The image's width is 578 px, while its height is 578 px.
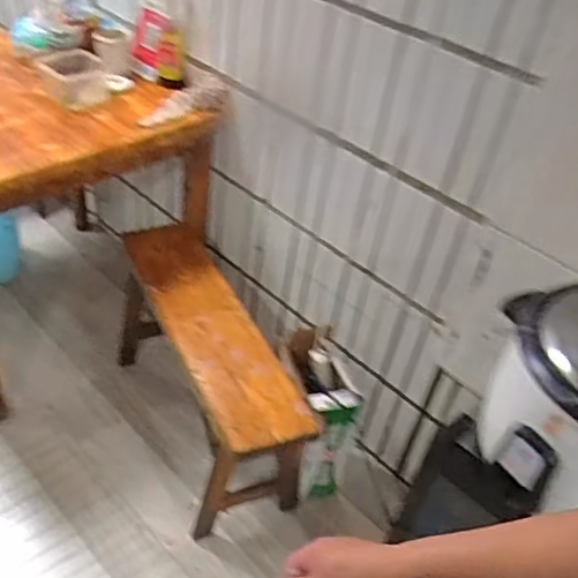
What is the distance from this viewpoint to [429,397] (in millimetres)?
1491

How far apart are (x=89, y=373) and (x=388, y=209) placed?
96.7cm

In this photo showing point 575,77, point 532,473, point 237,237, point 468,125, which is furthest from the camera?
point 237,237

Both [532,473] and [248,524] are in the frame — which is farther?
[248,524]

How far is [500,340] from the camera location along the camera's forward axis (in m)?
1.275

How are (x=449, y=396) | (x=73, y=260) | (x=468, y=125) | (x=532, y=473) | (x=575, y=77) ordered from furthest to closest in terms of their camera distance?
(x=73, y=260) > (x=449, y=396) > (x=468, y=125) > (x=575, y=77) > (x=532, y=473)

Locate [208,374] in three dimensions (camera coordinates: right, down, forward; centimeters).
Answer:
(-16.5, 17.5, 132.7)

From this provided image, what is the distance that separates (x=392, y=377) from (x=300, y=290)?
33.1cm

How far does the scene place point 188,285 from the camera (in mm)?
1540

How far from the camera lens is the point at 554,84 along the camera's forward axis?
1.173 m

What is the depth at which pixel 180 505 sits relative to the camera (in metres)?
1.546

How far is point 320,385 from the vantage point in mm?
1483

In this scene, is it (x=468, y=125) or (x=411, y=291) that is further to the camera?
(x=411, y=291)

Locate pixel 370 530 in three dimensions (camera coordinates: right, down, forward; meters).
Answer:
(0.207, 0.609, 1.633)

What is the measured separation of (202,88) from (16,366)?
0.851 m

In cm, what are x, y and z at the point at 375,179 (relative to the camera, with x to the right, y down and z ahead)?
(16.5, -20.9, 137.8)

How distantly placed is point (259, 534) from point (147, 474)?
328 mm

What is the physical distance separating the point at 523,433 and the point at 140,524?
3.345ft

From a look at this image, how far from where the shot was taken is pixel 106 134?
1522 millimetres

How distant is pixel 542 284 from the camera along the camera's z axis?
50.64 inches

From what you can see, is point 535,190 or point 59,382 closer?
point 535,190

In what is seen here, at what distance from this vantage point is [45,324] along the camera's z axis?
80.31 inches

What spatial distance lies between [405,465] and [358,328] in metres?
0.352
